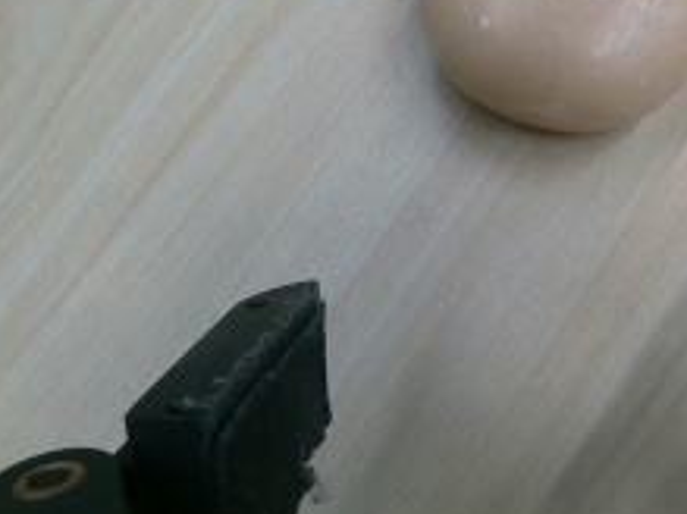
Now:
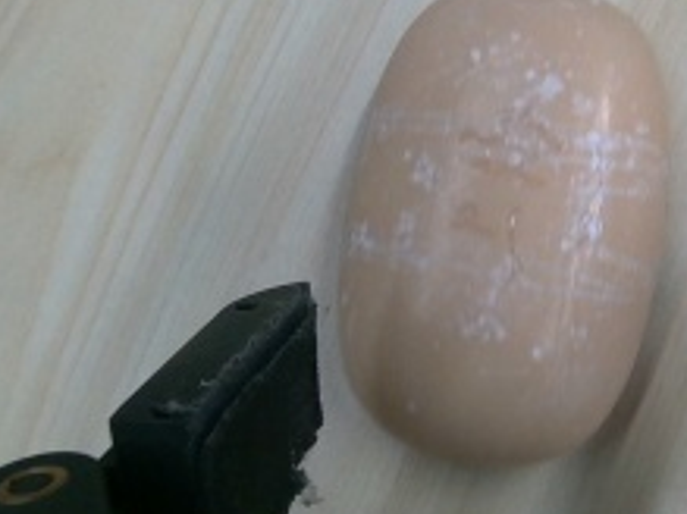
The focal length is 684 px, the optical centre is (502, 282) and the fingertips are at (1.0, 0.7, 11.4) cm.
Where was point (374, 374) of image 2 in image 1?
out of view
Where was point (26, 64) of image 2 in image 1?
out of view
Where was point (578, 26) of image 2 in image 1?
out of view
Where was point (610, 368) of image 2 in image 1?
[684, 22]
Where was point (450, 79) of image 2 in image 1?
out of view
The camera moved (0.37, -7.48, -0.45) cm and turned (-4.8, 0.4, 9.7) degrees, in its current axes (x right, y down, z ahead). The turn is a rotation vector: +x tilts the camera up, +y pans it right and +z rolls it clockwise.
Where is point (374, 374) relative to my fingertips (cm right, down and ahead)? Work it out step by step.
In image 1: out of view, so can't triangulate
Depth by eye ≈ 11.9 cm
Right of the camera = (x - centre x) × depth / focal length = (374 - 502) × 11.9 / 684 = -2.2 cm
Down from the camera = (y - centre y) × depth / focal length = (374 - 282) × 11.9 / 684 = 1.6 cm
From the fingertips = (right, down, depth) - fingertips = (-2.2, 1.6, 11.9) - (1.0, 0.7, 11.4) = (-3.2, 0.9, 0.5) cm
Between the fingers? maybe
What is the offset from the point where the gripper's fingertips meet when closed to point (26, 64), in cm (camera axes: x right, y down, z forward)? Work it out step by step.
In image 1: out of view, so can't triangulate
Depth by eye ≈ 15.3 cm
Right of the camera ≈ -10.8 cm
Down from the camera ≈ -5.0 cm
From the fingertips = (right, down, depth) - fingertips = (-10.8, -5.0, 15.3) - (1.0, 0.7, 11.4) = (-11.8, -5.7, 3.9) cm
Between the fingers? no
